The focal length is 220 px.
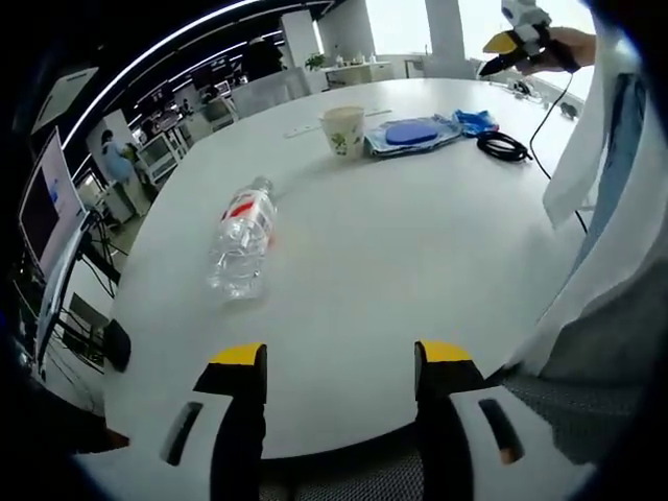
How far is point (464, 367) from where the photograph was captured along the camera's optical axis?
7.6cm

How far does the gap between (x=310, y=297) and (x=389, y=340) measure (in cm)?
8.1

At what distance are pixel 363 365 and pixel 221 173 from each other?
0.492 metres

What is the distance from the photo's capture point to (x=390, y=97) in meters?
0.621

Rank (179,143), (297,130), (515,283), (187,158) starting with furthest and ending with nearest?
(179,143)
(187,158)
(297,130)
(515,283)

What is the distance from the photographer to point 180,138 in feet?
8.363

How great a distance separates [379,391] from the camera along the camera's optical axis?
5.30 inches

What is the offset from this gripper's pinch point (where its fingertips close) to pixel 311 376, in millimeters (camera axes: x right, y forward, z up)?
(-20, 26, -50)

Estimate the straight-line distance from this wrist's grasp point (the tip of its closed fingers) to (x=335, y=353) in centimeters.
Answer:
4.9

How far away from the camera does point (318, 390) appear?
0.142m

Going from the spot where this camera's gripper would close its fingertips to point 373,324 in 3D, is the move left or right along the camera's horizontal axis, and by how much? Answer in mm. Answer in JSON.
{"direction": "right", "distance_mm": 29}

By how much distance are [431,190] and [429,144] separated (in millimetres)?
127

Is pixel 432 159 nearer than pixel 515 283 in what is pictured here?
No

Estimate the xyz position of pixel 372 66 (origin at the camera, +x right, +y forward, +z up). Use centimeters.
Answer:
(47.8, 245.7, 274.5)

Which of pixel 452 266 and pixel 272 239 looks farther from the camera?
pixel 272 239

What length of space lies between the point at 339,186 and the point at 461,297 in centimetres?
21.5

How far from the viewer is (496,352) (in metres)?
0.129

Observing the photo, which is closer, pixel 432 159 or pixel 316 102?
pixel 432 159

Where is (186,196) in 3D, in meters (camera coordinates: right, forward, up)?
(-0.367, 0.420, 0.122)

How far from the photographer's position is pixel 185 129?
3.512 metres

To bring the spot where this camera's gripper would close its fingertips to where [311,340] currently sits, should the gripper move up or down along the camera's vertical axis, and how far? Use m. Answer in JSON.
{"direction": "down", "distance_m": 0.026}

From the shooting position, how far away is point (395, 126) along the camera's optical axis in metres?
0.382

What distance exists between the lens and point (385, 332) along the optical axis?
164 mm

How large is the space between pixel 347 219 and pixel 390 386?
0.597 feet

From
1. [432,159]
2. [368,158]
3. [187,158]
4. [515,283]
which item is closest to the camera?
[515,283]

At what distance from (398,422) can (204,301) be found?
0.232 m

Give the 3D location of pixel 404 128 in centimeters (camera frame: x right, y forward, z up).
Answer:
(12.5, 37.2, 23.3)
